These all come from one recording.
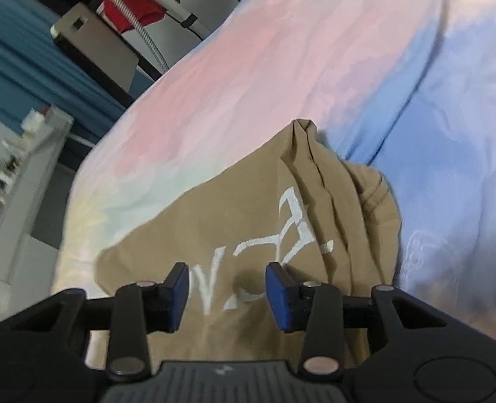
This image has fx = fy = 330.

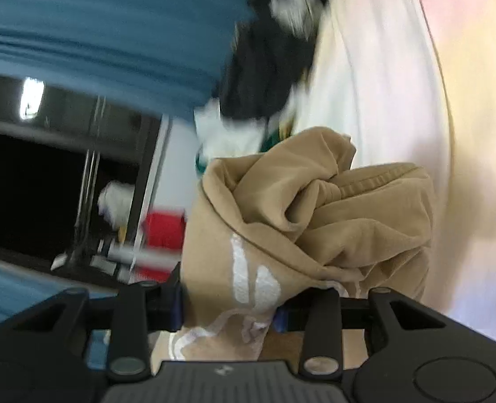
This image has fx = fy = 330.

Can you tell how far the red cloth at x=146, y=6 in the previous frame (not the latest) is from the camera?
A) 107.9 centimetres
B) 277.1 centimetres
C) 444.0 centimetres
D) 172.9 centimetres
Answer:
A
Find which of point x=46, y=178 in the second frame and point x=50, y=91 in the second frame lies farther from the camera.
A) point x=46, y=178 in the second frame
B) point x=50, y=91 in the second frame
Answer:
A
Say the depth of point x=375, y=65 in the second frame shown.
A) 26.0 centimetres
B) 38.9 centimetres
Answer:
B
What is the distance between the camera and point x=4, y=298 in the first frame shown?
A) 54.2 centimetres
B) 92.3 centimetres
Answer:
B
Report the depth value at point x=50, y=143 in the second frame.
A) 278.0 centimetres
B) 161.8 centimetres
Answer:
B
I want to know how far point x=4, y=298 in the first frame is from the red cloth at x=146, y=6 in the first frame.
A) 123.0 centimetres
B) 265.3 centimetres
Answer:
A
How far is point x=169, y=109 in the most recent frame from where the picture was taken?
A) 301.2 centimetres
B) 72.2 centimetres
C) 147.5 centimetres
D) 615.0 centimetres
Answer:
C
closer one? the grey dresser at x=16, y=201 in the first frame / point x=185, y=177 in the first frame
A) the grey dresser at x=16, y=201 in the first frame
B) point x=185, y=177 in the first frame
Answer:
B
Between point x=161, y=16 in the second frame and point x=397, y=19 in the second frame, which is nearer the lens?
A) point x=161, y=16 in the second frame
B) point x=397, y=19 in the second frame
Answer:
B
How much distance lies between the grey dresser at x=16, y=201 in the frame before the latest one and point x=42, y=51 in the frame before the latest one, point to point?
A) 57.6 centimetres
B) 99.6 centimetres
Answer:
B
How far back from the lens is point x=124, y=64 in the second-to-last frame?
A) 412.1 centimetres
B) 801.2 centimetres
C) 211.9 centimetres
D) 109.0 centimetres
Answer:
D
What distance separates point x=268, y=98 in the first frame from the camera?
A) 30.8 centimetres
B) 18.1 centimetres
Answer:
A
